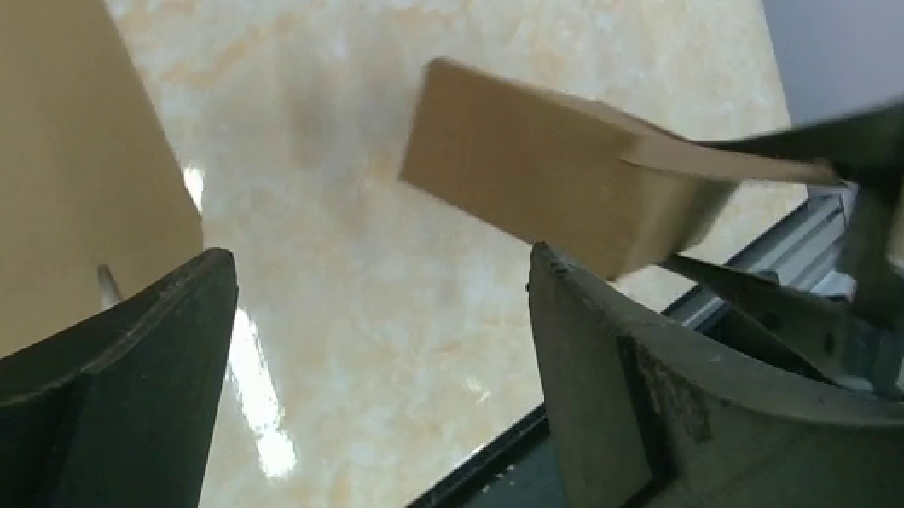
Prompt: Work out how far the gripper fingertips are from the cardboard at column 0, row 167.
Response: Roughly 0.176 m.

